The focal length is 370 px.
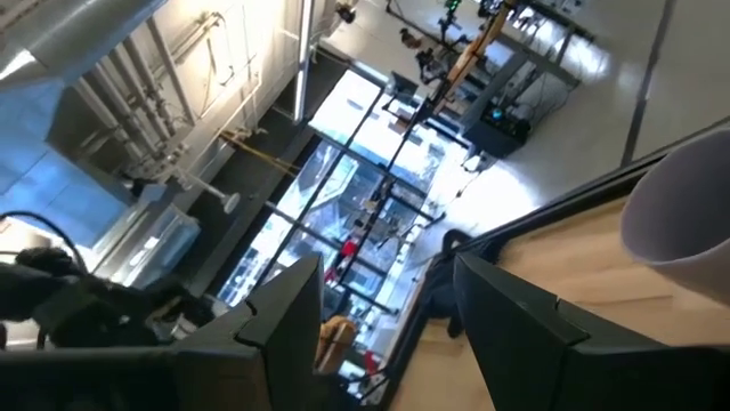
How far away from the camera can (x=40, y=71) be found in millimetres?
1740

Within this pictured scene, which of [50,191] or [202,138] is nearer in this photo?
[50,191]

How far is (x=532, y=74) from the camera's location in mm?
3663

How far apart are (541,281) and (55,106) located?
245.8 centimetres

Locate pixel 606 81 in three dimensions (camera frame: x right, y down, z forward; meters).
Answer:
(1.803, -0.907, 2.724)

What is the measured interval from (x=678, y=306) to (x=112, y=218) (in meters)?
3.48

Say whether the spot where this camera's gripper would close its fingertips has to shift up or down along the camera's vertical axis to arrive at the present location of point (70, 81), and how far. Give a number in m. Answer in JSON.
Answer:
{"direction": "up", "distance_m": 0.649}

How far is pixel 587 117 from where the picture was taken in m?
2.71

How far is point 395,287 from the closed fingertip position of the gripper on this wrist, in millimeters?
4616

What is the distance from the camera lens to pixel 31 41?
5.576 ft

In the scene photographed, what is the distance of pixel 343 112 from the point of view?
16.561 feet

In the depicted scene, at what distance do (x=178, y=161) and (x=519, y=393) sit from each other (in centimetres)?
430.5

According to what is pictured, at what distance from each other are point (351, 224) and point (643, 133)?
3330mm

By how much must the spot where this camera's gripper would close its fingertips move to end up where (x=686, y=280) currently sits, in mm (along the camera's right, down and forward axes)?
(162, 22, 86)

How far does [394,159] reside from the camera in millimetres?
4950

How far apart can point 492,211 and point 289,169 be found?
8.679ft

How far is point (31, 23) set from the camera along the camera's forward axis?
170.6 cm

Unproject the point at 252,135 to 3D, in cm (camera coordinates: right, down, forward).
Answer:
(-147.1, -91.9, 495.6)

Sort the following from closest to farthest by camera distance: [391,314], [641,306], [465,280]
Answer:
1. [465,280]
2. [641,306]
3. [391,314]

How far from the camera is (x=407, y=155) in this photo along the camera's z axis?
4977 mm

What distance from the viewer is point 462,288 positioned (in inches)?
3.89

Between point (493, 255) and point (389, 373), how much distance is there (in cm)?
32.6

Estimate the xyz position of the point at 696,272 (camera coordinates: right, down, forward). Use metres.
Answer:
(0.167, 0.034, 0.184)

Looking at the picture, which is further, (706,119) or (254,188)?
(254,188)

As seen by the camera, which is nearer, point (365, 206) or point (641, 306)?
point (641, 306)

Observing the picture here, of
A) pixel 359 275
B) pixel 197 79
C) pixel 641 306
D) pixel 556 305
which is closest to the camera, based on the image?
pixel 556 305

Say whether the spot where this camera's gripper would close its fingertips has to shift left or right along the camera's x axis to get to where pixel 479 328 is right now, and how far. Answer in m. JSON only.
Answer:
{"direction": "right", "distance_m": 0.018}
